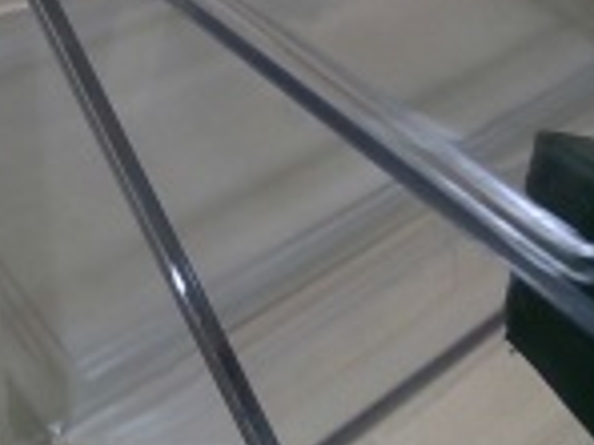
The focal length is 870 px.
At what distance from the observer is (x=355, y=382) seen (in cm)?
21.1

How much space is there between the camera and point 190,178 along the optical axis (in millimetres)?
233

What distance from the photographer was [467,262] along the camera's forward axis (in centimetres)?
24.6

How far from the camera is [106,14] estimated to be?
26.2cm

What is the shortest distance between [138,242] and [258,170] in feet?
0.146

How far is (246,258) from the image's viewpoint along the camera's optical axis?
0.222 meters

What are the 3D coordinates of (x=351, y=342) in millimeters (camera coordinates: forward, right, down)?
(218, 11, 28)

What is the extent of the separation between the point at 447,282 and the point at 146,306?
0.080 metres

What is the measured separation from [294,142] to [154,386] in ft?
0.292

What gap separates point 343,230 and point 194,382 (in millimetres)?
63

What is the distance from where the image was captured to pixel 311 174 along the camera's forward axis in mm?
247

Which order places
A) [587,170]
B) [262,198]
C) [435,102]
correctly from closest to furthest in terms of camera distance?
[587,170] → [262,198] → [435,102]

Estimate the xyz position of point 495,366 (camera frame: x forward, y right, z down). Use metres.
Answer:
(0.226, 0.045, 0.033)

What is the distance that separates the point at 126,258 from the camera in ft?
0.685

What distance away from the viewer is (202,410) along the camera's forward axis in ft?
0.635

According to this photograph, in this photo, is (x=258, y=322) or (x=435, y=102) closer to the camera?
(x=258, y=322)

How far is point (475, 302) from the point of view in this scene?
23.8 centimetres

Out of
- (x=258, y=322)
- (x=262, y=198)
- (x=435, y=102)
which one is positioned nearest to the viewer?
(x=258, y=322)

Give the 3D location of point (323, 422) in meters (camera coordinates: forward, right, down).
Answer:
(0.202, 0.004, 0.043)

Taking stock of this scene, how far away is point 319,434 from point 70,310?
6.0cm

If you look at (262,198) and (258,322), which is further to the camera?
(262,198)

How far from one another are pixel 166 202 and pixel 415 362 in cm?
7.1
